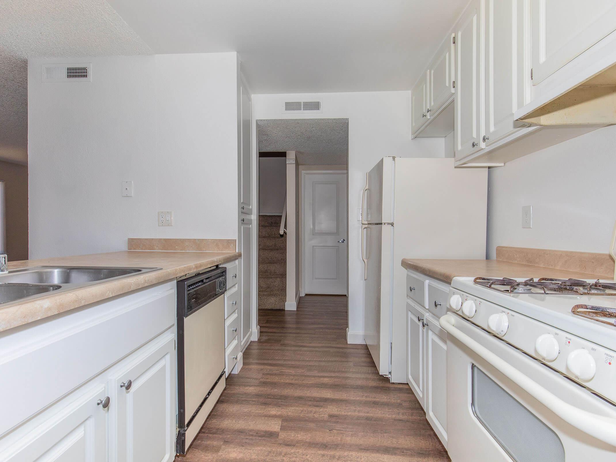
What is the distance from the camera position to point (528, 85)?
4.45ft

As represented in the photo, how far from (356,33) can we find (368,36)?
10 cm

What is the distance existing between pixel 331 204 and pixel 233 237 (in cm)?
324

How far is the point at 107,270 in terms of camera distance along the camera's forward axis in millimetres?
1391

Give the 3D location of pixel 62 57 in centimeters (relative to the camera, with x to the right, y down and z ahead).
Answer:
(-182, -129, 248)

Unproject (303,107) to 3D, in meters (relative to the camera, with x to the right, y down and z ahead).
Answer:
(-0.05, -1.17, 3.23)

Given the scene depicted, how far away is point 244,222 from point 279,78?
1.27 meters

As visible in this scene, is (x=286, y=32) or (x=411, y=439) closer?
(x=411, y=439)

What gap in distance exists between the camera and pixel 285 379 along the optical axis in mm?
2370

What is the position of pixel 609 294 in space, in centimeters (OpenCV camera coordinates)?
(83, 18, 96)

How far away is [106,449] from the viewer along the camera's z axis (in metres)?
0.96

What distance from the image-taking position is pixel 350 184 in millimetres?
3202

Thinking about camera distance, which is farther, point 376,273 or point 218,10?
point 376,273

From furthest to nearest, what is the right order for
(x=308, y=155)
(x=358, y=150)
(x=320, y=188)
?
1. (x=320, y=188)
2. (x=308, y=155)
3. (x=358, y=150)

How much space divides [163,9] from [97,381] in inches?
78.5

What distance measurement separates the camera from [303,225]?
5578 millimetres

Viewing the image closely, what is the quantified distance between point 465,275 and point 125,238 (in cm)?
231

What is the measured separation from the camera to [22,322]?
0.65 meters

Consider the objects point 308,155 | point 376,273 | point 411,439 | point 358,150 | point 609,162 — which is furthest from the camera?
point 308,155

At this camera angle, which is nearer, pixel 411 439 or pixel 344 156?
pixel 411 439

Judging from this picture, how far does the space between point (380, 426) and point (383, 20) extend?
2332mm

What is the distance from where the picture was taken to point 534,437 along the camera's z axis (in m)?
0.84

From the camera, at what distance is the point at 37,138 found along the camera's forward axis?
8.20 ft
